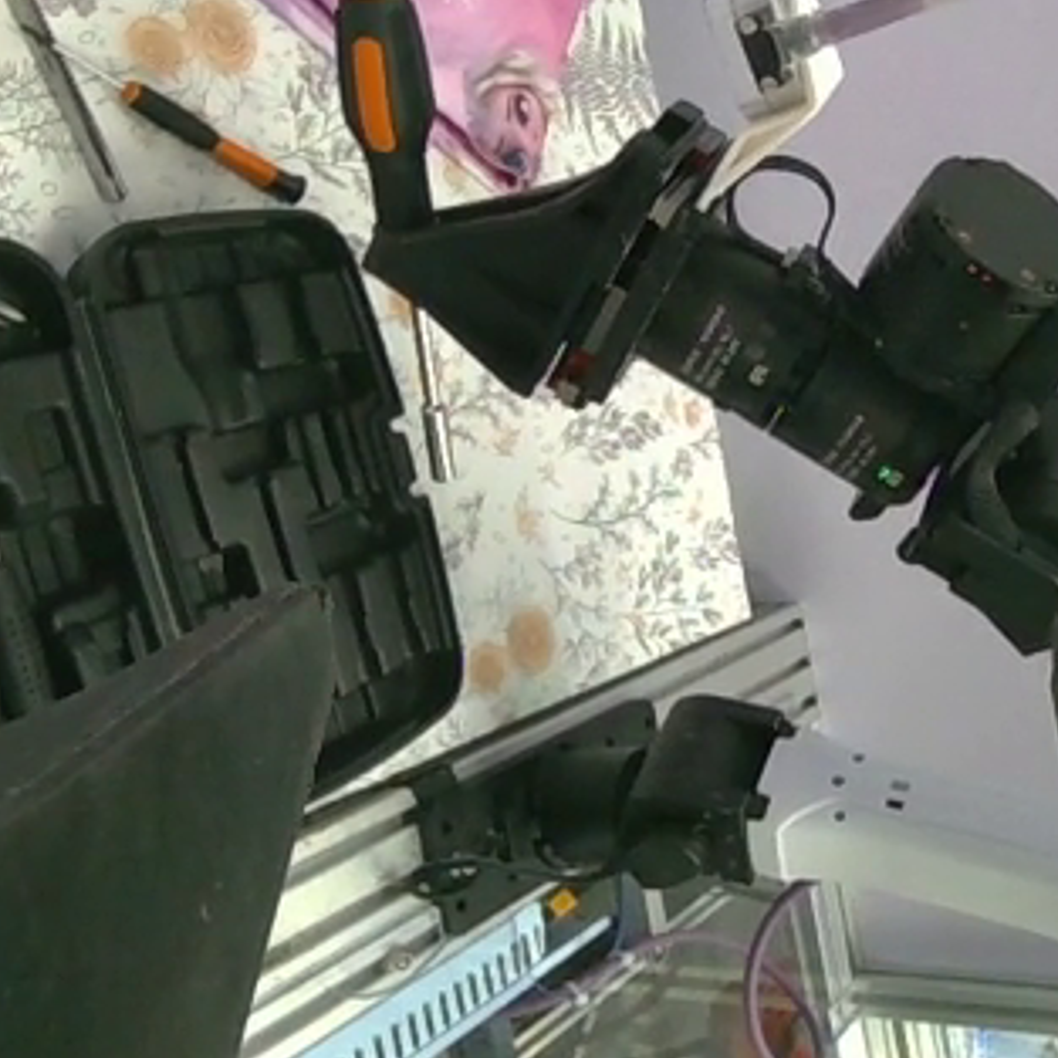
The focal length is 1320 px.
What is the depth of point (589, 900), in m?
0.755
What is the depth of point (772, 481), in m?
1.004
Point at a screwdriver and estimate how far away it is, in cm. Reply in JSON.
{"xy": [143, 99], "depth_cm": 57.1}
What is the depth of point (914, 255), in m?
0.400
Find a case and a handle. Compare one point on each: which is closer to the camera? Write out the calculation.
Case: at (180, 437), depth: about 54.9 cm
Handle: at (383, 65), depth: about 43.5 cm
Comparison: 43.5 < 54.9
Closer: handle
